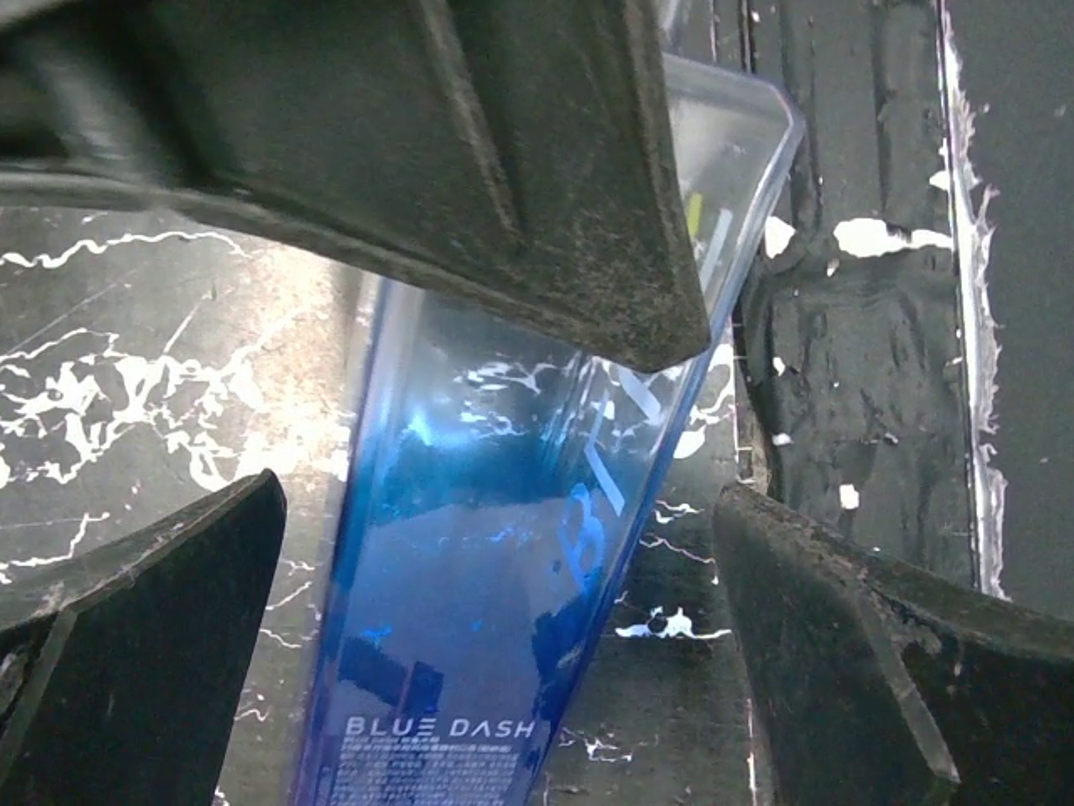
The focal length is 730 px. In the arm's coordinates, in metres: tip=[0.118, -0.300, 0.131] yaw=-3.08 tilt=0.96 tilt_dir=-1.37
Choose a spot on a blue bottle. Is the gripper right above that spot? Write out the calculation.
Blue bottle: at (514, 435)
Spot straight below the gripper: (491, 496)
Gap right in the image ≈ 0.007 m
Gap up in the image ≈ 0.012 m
Image right, in the arm's axes = (cos(yaw), sin(yaw)) = (cos(-3.08), sin(-3.08)) = (-0.998, -0.062)
Image up, in the arm's axes = (-sin(yaw), cos(yaw)) = (0.062, -0.998)
Move = gap right · image right + gap up · image up = 0.007 · (-0.998, -0.062) + 0.012 · (0.062, -0.998) = (-0.006, -0.012) m
Goal = tip + move = (0.118, -0.300) + (-0.006, -0.012) = (0.112, -0.312) m
Length of the move = √((-0.006)² + (-0.012)²) = 0.013 m
Lined up (within 0.02 m)? 0.013 < 0.02, so yes
